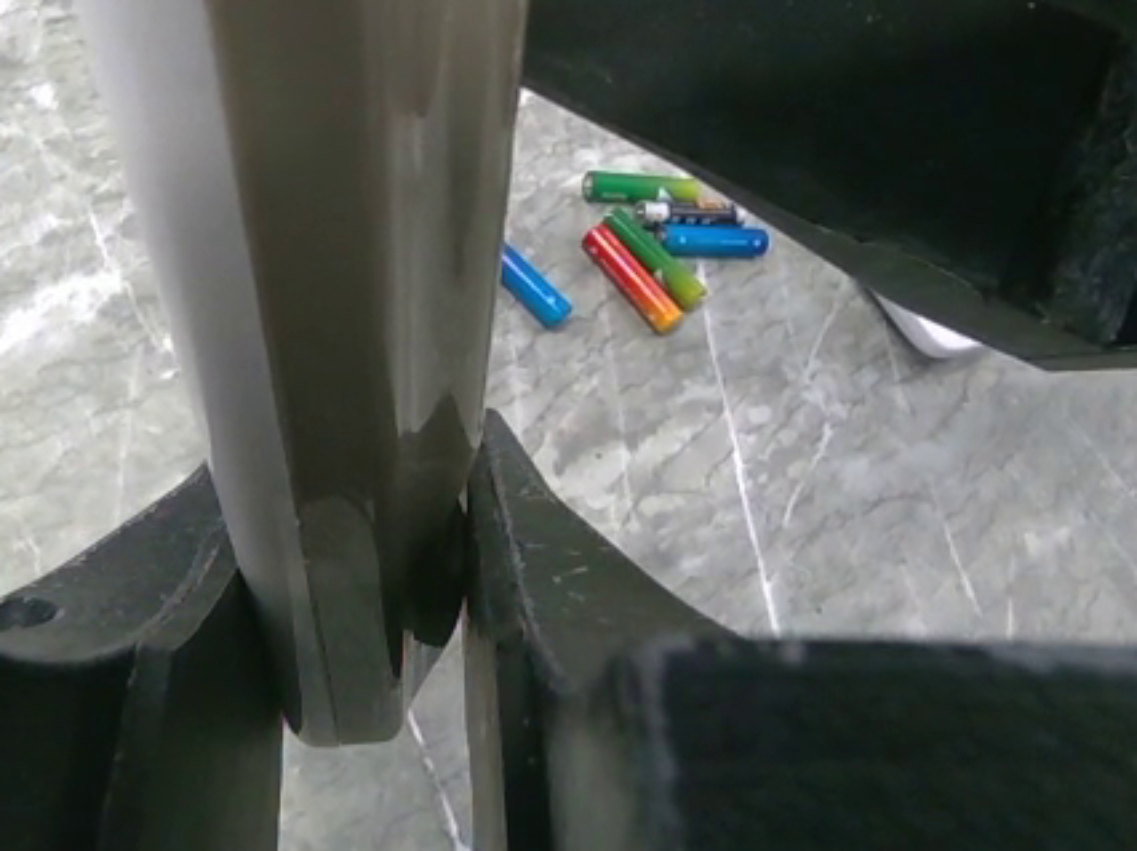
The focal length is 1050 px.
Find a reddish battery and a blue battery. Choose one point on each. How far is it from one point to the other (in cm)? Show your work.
Reddish battery: pixel (601, 244), depth ≈ 36.3 cm
Blue battery: pixel (524, 284), depth ≈ 34.5 cm
Gap across the image ≈ 3.2 cm
Depth gap = 36.3 − 34.5 = 1.8 cm
Distance = √(gap across the image² + depth gap²) = √(3.2² + 1.8²) = 3.7 cm
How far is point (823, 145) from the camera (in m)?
0.105
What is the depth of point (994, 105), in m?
0.106
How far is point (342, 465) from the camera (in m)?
0.069
